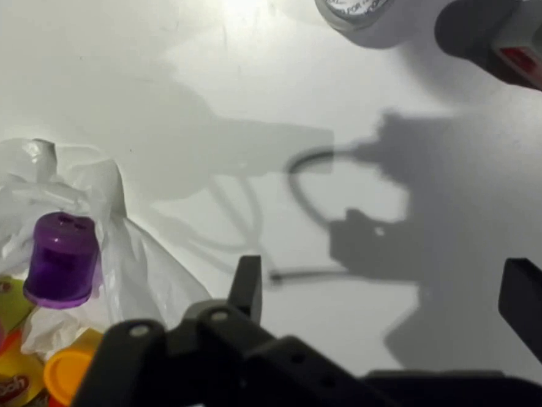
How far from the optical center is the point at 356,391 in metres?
0.080

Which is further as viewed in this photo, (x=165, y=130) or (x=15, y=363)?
(x=15, y=363)

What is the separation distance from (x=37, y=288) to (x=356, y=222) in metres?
0.233

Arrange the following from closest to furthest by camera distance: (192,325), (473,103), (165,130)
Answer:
(192,325) → (473,103) → (165,130)

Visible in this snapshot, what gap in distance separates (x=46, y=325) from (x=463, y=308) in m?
0.327

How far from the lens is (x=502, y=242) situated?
1.029 feet

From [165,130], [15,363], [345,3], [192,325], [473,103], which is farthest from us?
[15,363]

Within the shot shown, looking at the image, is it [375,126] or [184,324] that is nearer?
[184,324]

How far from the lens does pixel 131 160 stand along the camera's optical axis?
336mm

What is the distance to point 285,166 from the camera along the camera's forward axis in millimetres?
320

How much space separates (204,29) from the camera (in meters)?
0.300

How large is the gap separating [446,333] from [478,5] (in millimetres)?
234

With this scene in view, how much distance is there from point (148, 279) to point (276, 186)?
0.123m

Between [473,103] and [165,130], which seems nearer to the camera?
[473,103]

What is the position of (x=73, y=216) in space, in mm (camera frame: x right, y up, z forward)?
(-143, -9, 337)

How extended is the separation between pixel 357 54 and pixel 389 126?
0.052 metres

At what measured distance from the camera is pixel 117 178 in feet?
1.123

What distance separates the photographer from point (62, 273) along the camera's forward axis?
0.329 metres

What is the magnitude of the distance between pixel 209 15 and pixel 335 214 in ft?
0.524

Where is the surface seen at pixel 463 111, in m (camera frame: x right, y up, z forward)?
(0.127, 0.061, 0.291)

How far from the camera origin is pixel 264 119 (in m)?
0.313

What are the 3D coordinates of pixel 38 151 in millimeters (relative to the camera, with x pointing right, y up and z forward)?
(-171, 38, 345)

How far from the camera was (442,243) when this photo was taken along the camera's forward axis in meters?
0.320
